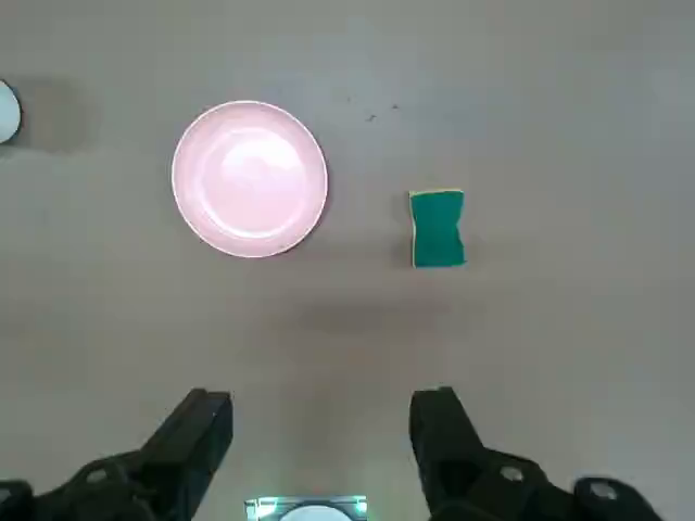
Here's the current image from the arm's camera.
- Which object has the greater depth, point (661, 464) or point (598, 54)?
= point (661, 464)
- Give me the depth of the plate located at (250, 179). Answer in m.
= 0.557
- So how far away from us is the sponge located at (438, 228) in this picture in m?
= 0.563
- How far is the plate located at (250, 179) away from point (619, 41) in m?
= 0.505
- Compute the depth of point (149, 315) in camera coordinates. Answer in m.
= 0.602
- Give the depth of point (619, 41) relative to the camera. Answer in m.
= 0.529
- Taking depth into account, what's the distance between the sponge located at (438, 228) and point (53, 366) in m?
= 0.595
